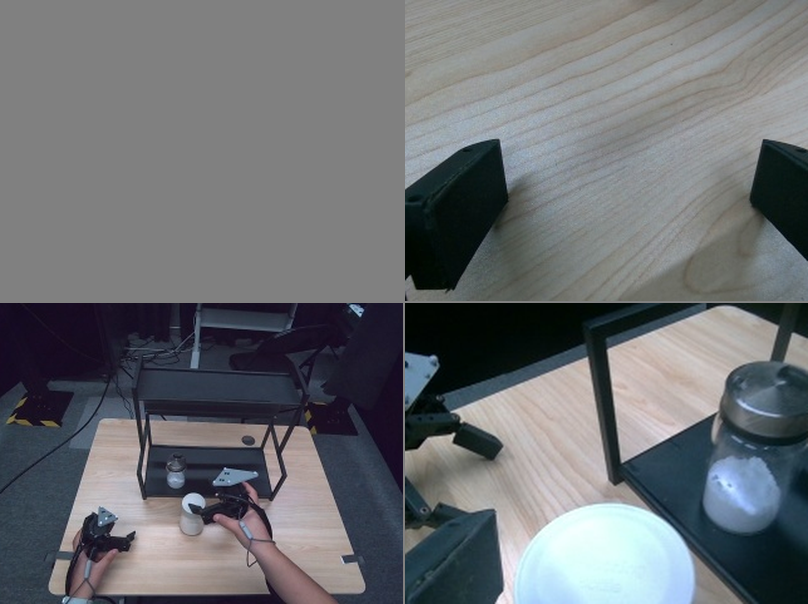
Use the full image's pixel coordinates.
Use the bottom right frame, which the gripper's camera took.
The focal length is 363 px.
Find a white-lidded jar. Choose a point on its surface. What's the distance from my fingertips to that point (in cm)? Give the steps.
Where the fingertips would meet: at (654, 525), depth ~ 11.2 cm
White-lidded jar: at (607, 589), depth ~ 10.6 cm
Ahead = object depth - fingertip depth = 10.6 - 11.2 = -0.6 cm
Right of the fingertips ~ -1.4 cm
Down from the fingertips ~ 1.8 cm
Distance = sqrt(ahead**2 + right**2 + down**2) = sqrt((-0.6)**2 + (-1.4)**2 + 1.8**2) = 2.4 cm
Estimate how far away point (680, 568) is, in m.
0.109
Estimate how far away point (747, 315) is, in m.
0.513
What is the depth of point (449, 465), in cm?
34.4
